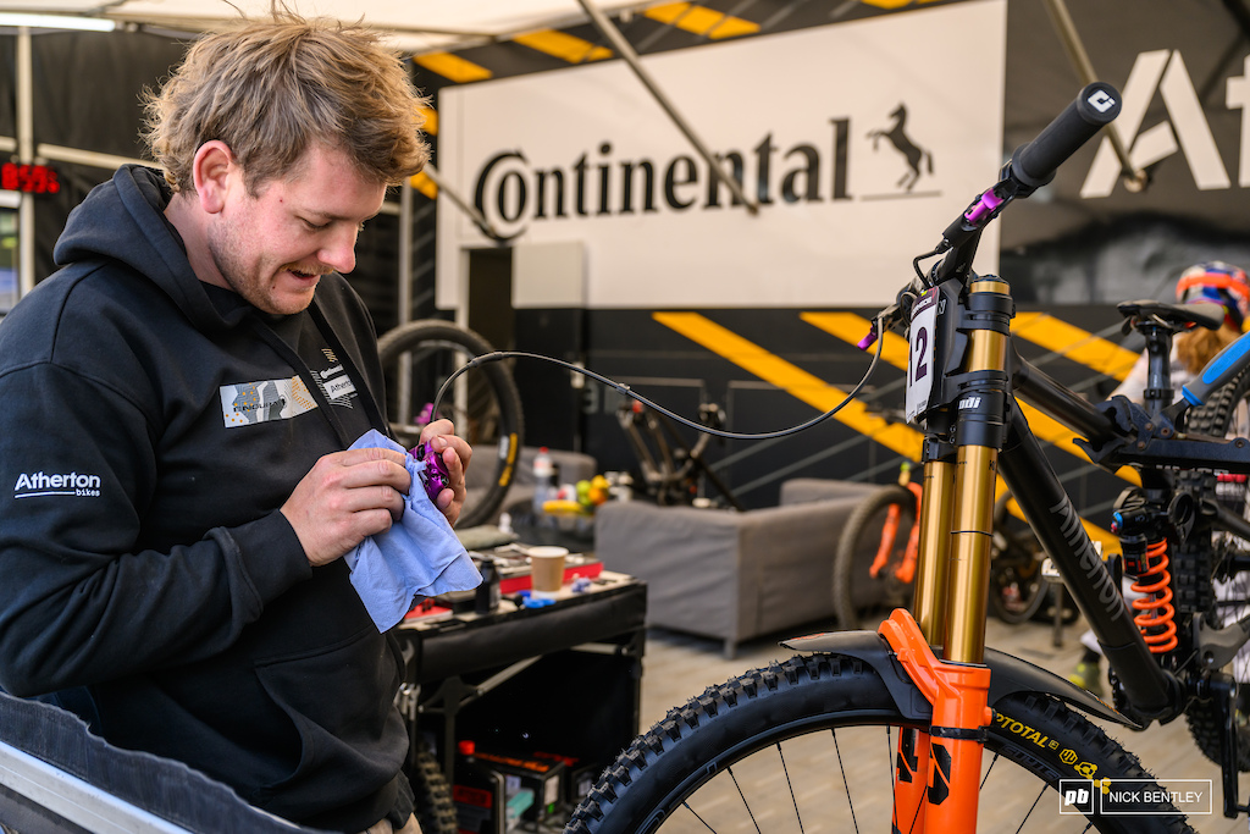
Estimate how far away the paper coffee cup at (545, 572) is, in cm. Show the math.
Edges: (547, 546), (547, 592)
Actual span ≈ 11.1 cm
Apparent span = 592 − 546 = 46 px
Focal length ≈ 990 px
Depth = focal length × actual span ÷ apparent span = 990 × 11.1 ÷ 46 = 238.9 cm
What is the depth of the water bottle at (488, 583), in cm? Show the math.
Edges: (486, 556), (486, 614)
Actual span ≈ 12.9 cm
Apparent span = 614 − 556 = 58 px
Depth = focal length × actual span ÷ apparent span = 990 × 12.9 ÷ 58 = 220.2 cm
